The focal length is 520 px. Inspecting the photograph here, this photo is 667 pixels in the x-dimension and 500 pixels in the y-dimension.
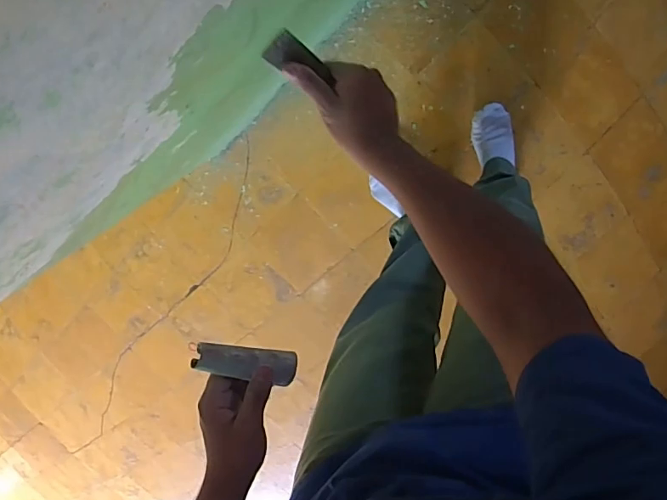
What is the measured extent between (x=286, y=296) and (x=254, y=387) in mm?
947

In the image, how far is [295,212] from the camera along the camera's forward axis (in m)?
1.305

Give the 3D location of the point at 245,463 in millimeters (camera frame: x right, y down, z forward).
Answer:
(-69, 194, 443)

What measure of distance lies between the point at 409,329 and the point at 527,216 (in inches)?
13.02

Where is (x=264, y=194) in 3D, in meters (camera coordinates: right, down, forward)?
(-0.174, -0.139, 1.302)

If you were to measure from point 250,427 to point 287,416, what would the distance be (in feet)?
3.937

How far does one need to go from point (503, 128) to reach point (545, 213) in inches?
9.56

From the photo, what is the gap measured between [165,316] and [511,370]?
1330 millimetres

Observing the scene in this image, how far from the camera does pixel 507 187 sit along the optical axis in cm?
102.0

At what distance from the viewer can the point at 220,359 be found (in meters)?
0.443

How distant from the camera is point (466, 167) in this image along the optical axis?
1181 millimetres

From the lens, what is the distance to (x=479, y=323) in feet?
1.316

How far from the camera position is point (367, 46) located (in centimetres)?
110.1

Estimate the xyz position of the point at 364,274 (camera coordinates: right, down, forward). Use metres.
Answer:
(0.079, 0.063, 1.338)

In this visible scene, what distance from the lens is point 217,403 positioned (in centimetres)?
44.7

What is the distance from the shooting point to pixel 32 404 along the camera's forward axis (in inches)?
72.79

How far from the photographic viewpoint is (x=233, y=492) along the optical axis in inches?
17.41
